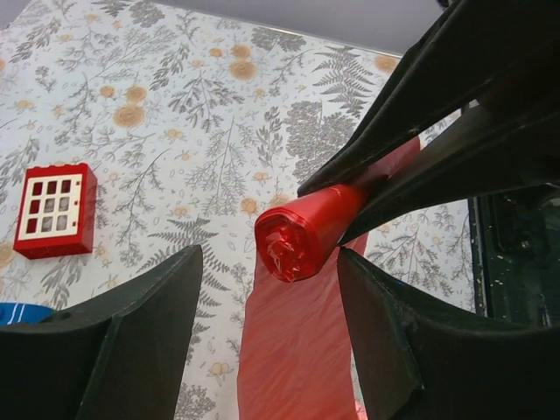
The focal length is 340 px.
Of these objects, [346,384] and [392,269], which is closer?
[346,384]

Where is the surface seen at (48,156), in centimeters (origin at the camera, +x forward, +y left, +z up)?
(41.9, 27.7, 7.0)

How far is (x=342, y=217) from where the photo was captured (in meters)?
0.117

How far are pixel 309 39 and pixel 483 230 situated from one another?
0.400 meters

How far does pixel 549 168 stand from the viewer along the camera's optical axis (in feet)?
0.268

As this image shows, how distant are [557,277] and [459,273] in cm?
12.8

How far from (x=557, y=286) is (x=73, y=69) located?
70.3 centimetres

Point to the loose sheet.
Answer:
[297,351]

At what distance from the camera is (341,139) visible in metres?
0.481

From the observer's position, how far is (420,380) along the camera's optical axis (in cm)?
6.6

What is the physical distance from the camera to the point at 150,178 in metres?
0.420

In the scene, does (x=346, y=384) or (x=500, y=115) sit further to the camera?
(x=346, y=384)

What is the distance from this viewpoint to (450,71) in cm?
8.4

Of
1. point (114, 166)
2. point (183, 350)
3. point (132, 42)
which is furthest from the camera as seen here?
point (132, 42)

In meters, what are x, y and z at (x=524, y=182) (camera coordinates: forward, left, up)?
(0.087, -0.064, 0.008)

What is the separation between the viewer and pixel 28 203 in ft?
1.161

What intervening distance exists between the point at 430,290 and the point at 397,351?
1.168 ft

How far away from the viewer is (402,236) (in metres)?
0.421
